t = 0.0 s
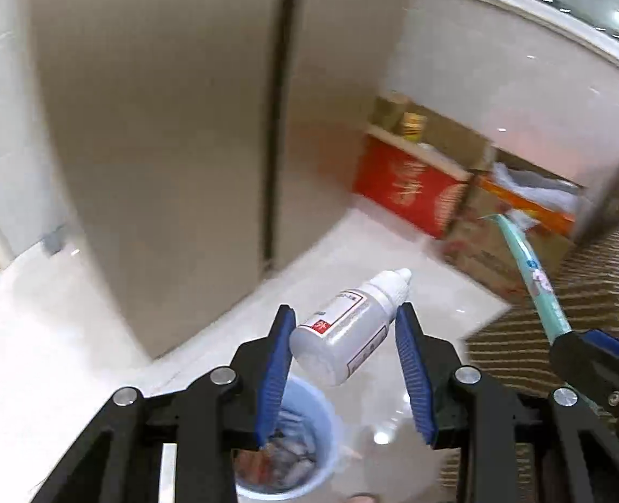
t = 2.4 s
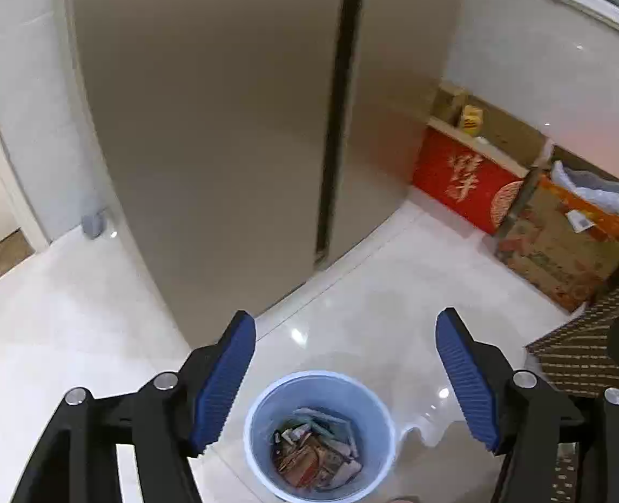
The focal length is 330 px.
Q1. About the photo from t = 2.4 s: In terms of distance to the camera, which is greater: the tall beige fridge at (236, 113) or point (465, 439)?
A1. point (465, 439)

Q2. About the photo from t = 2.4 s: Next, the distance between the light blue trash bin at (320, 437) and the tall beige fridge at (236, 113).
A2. 643 mm

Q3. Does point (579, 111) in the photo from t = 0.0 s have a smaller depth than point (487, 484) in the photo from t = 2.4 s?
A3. no

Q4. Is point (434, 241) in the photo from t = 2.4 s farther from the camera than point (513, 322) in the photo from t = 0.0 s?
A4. yes

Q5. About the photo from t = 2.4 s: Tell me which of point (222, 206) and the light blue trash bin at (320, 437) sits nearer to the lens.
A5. point (222, 206)

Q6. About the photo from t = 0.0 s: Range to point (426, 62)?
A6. 1083 mm

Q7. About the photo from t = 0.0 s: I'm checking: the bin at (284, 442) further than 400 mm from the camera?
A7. yes

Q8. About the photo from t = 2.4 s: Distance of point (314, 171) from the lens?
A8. 676 mm

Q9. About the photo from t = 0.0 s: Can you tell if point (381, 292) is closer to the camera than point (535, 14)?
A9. yes

